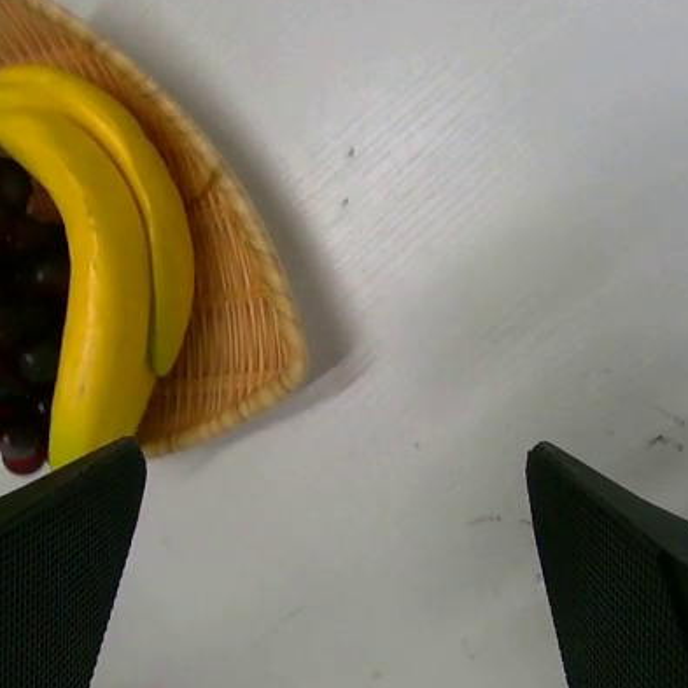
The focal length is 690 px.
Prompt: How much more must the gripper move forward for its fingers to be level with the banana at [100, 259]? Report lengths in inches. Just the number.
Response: 5

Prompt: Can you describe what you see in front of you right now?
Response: A woven basket holding yellow bananas and some dark, round, grape-like fruit sits at the left on a pale, scuffed surface. The rest of the surface is mostly bare, with a few small dark marks. Two dark, textured gripper fingers reach in from the bottom corners.

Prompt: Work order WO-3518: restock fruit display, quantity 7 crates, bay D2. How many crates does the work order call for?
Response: 7 crates

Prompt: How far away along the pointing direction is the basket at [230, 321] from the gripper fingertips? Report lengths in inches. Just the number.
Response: 6

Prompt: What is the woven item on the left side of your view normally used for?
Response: It is normally used for holding or serving things such as food.

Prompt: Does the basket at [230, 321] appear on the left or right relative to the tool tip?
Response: left

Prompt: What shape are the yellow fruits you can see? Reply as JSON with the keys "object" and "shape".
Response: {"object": "yellow fruits", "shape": "long and curved"}

